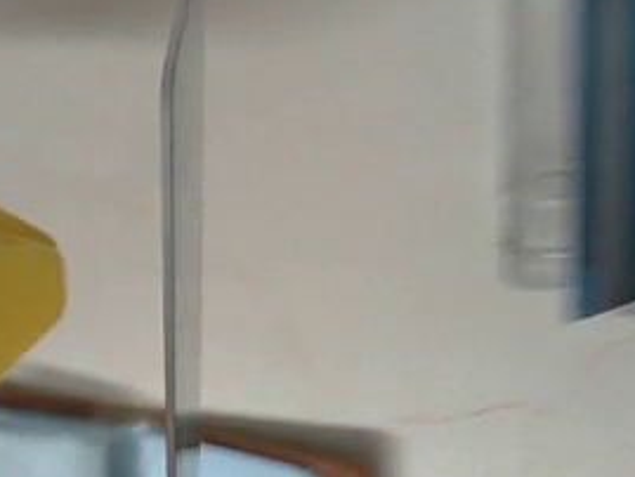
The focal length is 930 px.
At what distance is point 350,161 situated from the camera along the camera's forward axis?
0.264m

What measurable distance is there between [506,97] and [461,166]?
0.021 meters

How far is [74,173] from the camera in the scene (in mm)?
296

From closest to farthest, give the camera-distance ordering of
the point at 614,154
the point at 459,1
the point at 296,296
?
1. the point at 614,154
2. the point at 459,1
3. the point at 296,296

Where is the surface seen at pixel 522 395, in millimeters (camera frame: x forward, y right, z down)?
(259, 54, 42)

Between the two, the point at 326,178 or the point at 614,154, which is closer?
the point at 614,154

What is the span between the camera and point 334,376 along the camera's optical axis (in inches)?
10.87

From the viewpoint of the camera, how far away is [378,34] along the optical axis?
0.840ft

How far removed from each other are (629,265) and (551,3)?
0.245ft

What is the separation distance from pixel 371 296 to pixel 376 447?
0.045m

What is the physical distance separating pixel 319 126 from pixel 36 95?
0.098 metres

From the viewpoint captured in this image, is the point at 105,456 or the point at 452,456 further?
the point at 105,456

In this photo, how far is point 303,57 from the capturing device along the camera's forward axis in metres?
0.264

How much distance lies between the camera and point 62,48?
0.950ft

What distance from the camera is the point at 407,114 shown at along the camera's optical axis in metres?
0.257

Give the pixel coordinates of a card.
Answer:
(175, 253)

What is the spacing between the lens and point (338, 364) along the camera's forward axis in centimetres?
27.5

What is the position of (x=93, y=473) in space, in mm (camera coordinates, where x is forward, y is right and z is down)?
(306, -76, 80)
